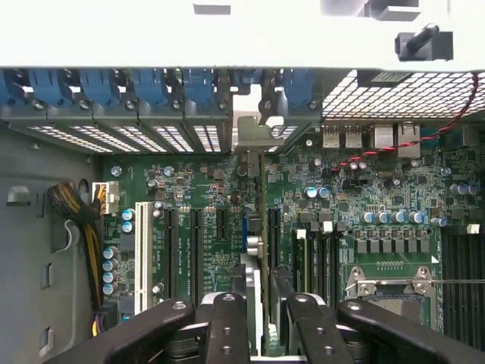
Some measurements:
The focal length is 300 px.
| the motherboard at <189, 190> depth value | 24.0 cm |
| the surface at <333, 172> depth | 22.8 cm |
| the surface at <366, 162> z-depth | 24.5 cm |
| the motherboard at <189, 190> ↔ the surface at <132, 98> distance | 11.6 cm |
| the surface at <132, 98> rearward offset from the surface at <312, 16> | 3.8 cm |
| sensor-to-surface at <196, 242> distance | 23.8 cm |
| the surface at <137, 312> depth | 22.0 cm |
